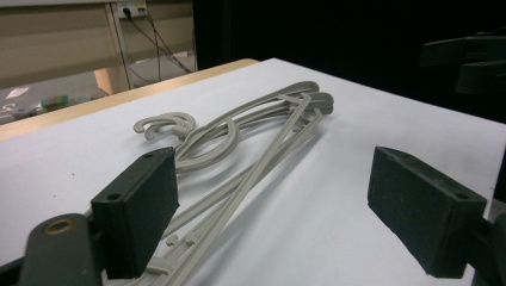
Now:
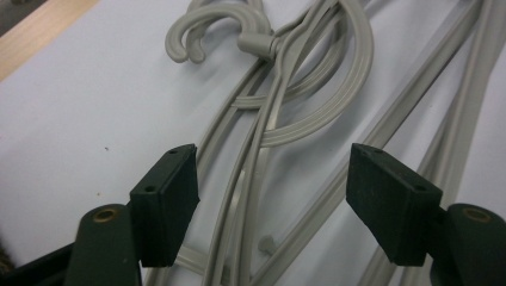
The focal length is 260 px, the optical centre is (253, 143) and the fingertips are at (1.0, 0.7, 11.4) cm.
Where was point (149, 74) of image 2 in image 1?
[117, 144]
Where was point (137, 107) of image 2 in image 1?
[102, 158]
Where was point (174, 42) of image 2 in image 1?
[139, 127]
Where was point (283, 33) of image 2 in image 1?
[197, 130]
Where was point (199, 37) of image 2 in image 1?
[154, 130]
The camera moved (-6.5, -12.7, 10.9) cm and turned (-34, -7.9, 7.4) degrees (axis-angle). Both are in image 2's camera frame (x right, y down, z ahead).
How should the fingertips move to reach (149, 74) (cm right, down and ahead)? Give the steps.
Same point in image 1: (117, 144)
Lens distortion: small
Without the rotation = (117, 144) rotated by (34, 7.9, -7.4) degrees = (133, -5)
Shift in y = -5 - 74 = -79 px
Pixels from centre = -5 - 143 = -148 px
Depth = (focal length * move down - pixels from centre * move ahead) / shift = (260 * (-12.7) - (-148) * 10.9) / (-79) = (-3302 - (-1613.2)) / (-79) = -1688.8 / (-79) = 21.4 cm
Right of the camera = (x - centre x) * depth / focal length = (149 - 253) * 21.4 / 260 = -8.6 cm
Down from the camera = (y - centre y) * depth / focal length = (74 - 143) * 21.4 / 260 = -5.7 cm
Offset = (right, down, depth) - fingertips = (-8.6, -5.7, 21.4) - (1.0, 0.7, 11.4) = (-9.6, -6.4, 10.0) cm
Between the fingers? no
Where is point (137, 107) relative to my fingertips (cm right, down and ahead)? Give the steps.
Same point in image 1: (102, 158)
Lens distortion: small
Without the rotation = (102, 158) rotated by (34, 7.9, -7.4) degrees = (124, 14)
Shift in y = 14 - 107 = -93 px
Pixels from centre = 14 - 143 = -129 px
Depth = (focal length * move down - pixels from centre * move ahead) / shift = (260 * (-12.7) - (-129) * 10.9) / (-93) = (-3302 - (-1406.1)) / (-93) = -1895.9 / (-93) = 20.4 cm
Right of the camera = (x - centre x) * depth / focal length = (137 - 253) * 20.4 / 260 = -9.1 cm
Down from the camera = (y - centre y) * depth / focal length = (107 - 143) * 20.4 / 260 = -2.8 cm
Offset = (right, down, depth) - fingertips = (-9.1, -2.8, 20.4) - (1.0, 0.7, 11.4) = (-10.1, -3.5, 9.0) cm
Between the fingers? no
